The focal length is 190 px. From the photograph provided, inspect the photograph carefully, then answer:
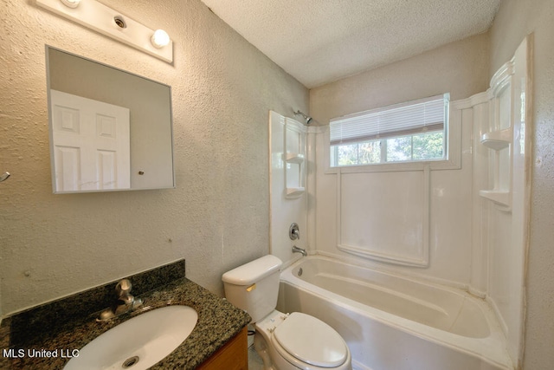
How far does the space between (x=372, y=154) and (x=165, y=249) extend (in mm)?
1961

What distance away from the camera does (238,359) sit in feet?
2.45

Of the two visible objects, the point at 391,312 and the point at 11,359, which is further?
the point at 391,312

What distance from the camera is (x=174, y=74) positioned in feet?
3.47

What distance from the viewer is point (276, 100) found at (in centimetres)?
178

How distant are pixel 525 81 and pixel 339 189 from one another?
1411 mm

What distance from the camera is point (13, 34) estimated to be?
25.6 inches

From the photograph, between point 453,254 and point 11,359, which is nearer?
point 11,359

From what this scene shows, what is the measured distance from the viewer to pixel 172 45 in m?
1.05

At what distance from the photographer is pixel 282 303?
1.67 meters

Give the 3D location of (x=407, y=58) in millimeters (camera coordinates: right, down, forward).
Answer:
(1168, -1133, 1719)

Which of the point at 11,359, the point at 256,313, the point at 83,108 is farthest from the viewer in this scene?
the point at 256,313

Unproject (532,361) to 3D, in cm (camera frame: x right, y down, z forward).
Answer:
(106, 73, 79)

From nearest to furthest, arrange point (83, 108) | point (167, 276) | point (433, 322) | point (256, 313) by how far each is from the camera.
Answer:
point (83, 108) < point (167, 276) < point (256, 313) < point (433, 322)

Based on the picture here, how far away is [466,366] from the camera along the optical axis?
0.99m

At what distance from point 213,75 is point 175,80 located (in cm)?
28

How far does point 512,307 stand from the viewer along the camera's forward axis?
3.16 feet

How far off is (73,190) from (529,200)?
1.87 metres

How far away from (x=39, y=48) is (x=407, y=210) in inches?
95.3

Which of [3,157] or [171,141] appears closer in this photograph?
[3,157]

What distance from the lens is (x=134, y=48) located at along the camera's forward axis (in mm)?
924

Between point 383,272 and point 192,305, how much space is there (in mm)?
1746

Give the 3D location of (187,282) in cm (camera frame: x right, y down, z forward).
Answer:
(-49, 53, 105)
